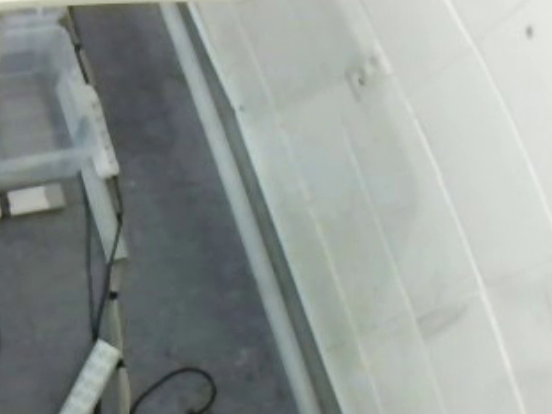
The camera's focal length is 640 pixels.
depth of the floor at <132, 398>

Approximately 138.0 cm.

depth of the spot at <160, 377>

Approximately 143.1 cm.

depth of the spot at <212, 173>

Approximately 172.0 cm.

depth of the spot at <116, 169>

Approximately 154.4 cm.

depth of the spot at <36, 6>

Approximately 64.7 cm.

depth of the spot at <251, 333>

Approximately 158.7 cm.

